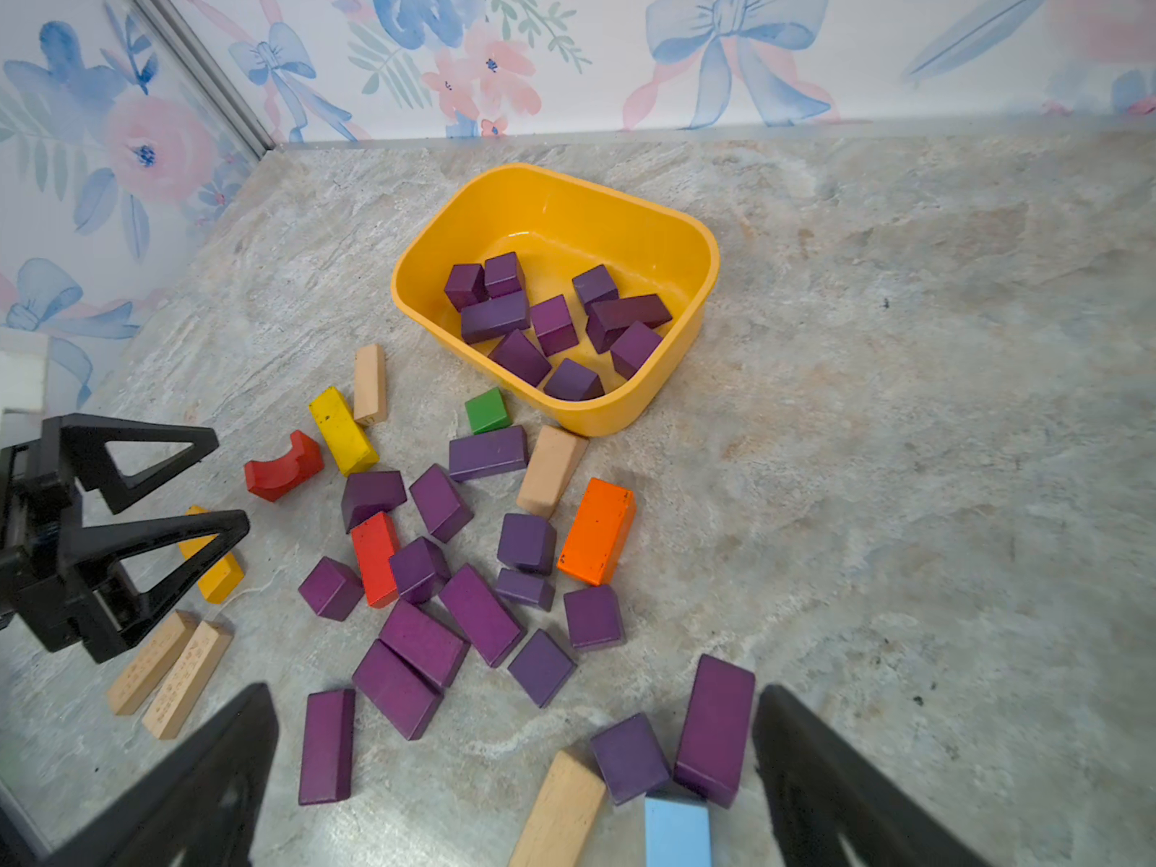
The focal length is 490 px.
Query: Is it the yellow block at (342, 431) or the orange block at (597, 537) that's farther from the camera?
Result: The yellow block.
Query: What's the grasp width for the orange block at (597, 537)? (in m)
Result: About 0.035 m.
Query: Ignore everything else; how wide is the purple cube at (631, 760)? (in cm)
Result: About 3.5 cm.
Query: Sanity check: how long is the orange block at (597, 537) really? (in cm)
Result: About 6.2 cm.
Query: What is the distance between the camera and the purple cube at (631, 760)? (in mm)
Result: About 263 mm.
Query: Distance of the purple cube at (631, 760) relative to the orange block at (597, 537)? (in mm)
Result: About 116 mm.
